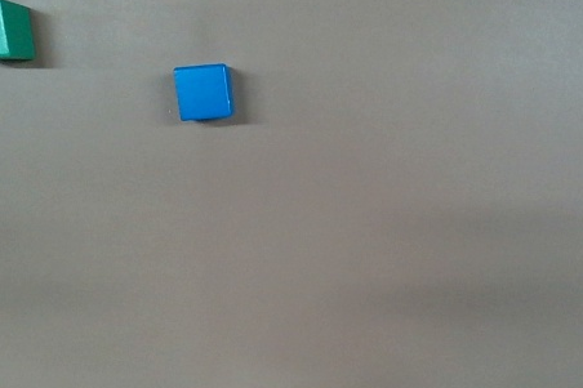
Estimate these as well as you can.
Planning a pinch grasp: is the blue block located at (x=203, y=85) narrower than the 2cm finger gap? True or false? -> false
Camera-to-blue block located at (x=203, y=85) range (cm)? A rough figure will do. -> 47cm
